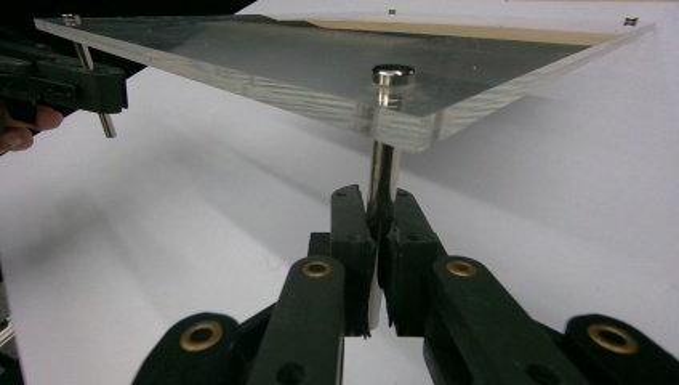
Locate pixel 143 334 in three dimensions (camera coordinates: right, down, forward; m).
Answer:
(-0.116, 0.085, 0.205)

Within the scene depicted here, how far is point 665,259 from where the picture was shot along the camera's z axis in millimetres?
158

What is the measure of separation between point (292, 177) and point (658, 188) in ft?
0.721

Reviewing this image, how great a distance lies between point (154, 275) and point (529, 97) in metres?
0.294

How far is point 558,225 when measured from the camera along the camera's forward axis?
18.2cm

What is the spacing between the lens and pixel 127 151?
36.3 cm

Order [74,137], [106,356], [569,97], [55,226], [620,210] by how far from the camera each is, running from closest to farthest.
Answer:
[620,210] < [106,356] < [569,97] < [55,226] < [74,137]

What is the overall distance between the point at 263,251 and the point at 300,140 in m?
0.109

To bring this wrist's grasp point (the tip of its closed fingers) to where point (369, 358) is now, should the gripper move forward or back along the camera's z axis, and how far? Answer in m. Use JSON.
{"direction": "forward", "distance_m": 0.051}

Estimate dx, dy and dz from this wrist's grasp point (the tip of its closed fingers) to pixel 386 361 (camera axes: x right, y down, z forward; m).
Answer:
(0.013, 0.072, 0.047)

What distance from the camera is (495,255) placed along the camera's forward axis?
18.0 cm

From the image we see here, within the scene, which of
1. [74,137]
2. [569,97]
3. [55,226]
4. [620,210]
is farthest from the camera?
[74,137]

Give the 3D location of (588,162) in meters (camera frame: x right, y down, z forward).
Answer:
(0.146, -0.017, 0.203)

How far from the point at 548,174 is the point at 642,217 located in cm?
4.9

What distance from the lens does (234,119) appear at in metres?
0.348

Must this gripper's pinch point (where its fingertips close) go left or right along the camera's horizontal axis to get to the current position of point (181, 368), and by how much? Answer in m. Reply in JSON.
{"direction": "left", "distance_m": 0.032}

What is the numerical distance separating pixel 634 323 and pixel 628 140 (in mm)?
115

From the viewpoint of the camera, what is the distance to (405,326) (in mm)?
76

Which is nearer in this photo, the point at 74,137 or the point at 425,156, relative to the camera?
the point at 425,156

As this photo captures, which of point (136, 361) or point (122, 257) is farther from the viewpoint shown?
point (122, 257)

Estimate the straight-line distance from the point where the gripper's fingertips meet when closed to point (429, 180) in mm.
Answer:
125

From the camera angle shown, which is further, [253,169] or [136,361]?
[253,169]

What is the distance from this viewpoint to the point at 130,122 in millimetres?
409

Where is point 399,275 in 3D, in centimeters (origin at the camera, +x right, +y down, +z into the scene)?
(1.3, 1.8, 7.4)

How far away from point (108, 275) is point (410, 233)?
254 millimetres

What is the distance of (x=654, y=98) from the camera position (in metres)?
0.221

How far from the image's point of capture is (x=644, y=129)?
8.16 inches
